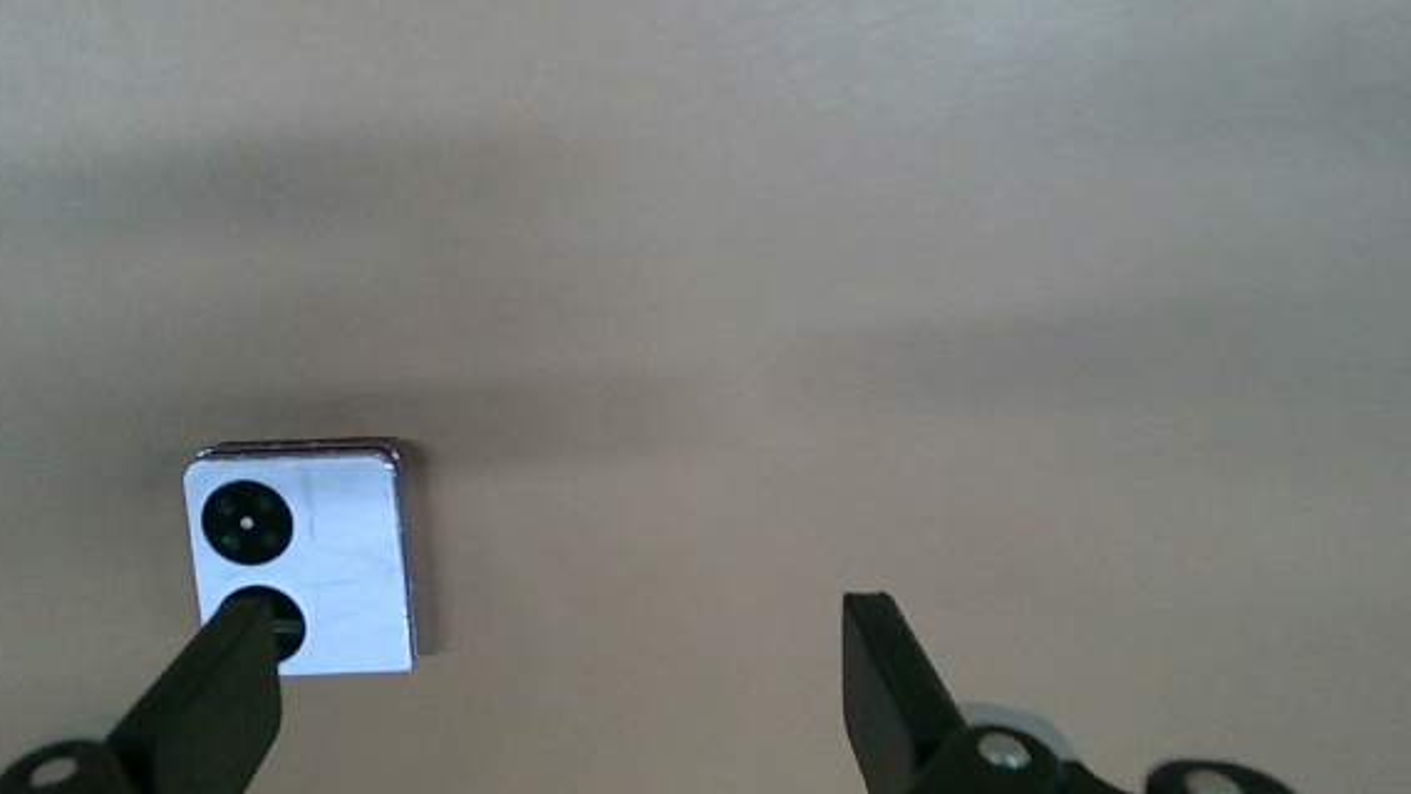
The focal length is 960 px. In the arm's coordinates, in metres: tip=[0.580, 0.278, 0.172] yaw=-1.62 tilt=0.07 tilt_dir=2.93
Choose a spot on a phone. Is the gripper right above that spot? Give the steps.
Phone: pixel (306, 559)
Where the gripper would land: (593, 340)
Gap right in the image ≈ -0.101 m
Gap up in the image ≈ -0.072 m
Image right, in the arm's axes = (cos(yaw), sin(yaw)) = (cos(-1.62), sin(-1.62)) = (-0.049, -0.999)
Image up, in the arm's axes = (-sin(yaw), cos(yaw)) = (0.999, -0.049)
Move = gap right × image right + gap up × image up = -0.101 × (-0.049, -0.999) + (-0.072) × (0.999, -0.049) = (-0.067, 0.104) m
New position = tip + move = (0.580, 0.278) + (-0.067, 0.104) = (0.513, 0.382) m
Length of the move = √((-0.067)² + 0.104²) = 0.124 m
Lined up (within 0.02 m)? 0.124 ≥ 0.02, so no
